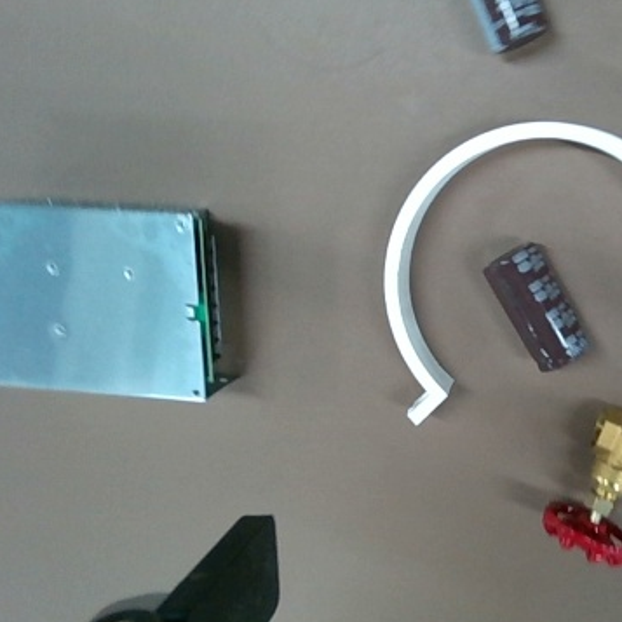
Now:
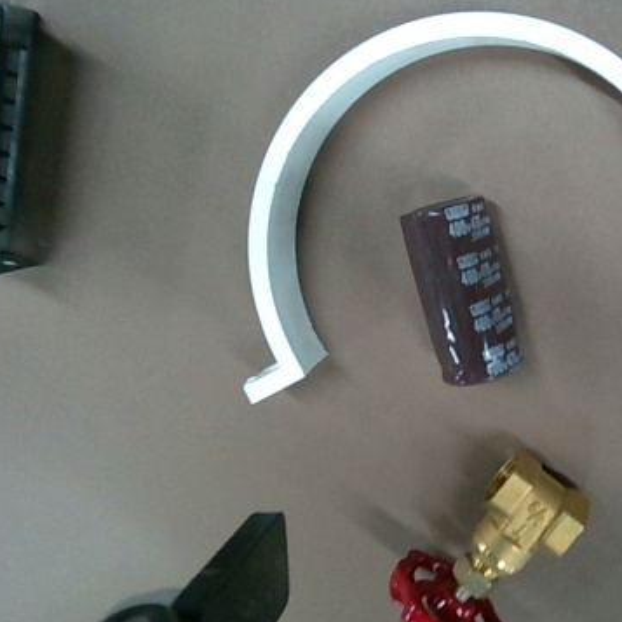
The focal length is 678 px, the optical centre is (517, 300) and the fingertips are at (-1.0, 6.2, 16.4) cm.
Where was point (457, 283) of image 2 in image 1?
[532, 302]
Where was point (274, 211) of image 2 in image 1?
[399, 291]
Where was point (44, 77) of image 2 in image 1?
[220, 247]
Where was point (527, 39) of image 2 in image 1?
[532, 133]
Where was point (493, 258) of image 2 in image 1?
[551, 280]
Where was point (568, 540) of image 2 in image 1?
out of view
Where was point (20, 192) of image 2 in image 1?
[223, 329]
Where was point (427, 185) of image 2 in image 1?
[492, 245]
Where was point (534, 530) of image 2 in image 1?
out of view
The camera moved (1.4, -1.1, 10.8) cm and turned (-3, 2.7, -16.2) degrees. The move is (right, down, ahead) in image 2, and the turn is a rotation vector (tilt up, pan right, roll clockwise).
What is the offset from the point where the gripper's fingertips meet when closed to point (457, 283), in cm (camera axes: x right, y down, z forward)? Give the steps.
Same point in image 1: (532, 302)
Lens distortion: small
Corrected for the turn = (532, 302) rotated by (3, -2.7, 16.2) degrees = (504, 267)
Disparity in x = 504 - 457 = 47 px
Pixels from centre = 504 - 517 = -13 px
Depth = (focal length × move right - pixels from centre × move ahead) / disparity = (678 × 1.4 - (-13) × 10.8) / 47 = (949.2 - (-140.4)) / 47 = 1089.6 / 47 = 23.2 cm
Right of the camera = (x - centre x) × depth / focal length = (457 - 517) × 23.2 / 678 = -2.1 cm
Down from the camera = (y - centre y) × depth / focal length = (283 - 300) × 23.2 / 678 = -0.6 cm
Offset = (right, down, depth) - fingertips = (-2.1, -0.6, 23.2) - (-1.0, 6.2, 16.4) = (-1.1, -6.8, 6.8) cm
Between the fingers? no
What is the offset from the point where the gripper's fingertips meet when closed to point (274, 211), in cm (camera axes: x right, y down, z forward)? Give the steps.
Same point in image 1: (399, 291)
Lens distortion: small
Corrected for the turn = (399, 291) rotated by (3, -2.7, 16.2) degrees = (378, 218)
Disparity in x = 378 - 274 = 104 px
Pixels from centre = 378 - 517 = -139 px
Depth = (focal length × move right - pixels from centre × move ahead) / disparity = (678 × 1.4 - (-139) × 10.8) / 104 = (949.2 - (-1501.2)) / 104 = 2450.4 / 104 = 23.6 cm
Right of the camera = (x - centre x) × depth / focal length = (274 - 517) × 23.6 / 678 = -8.5 cm
Down from the camera = (y - centre y) × depth / focal length = (211 - 300) × 23.6 / 678 = -3.1 cm
Offset = (right, down, depth) - fingertips = (-8.5, -3.1, 23.6) - (-1.0, 6.2, 16.4) = (-7.5, -9.3, 7.2) cm
Between the fingers? no
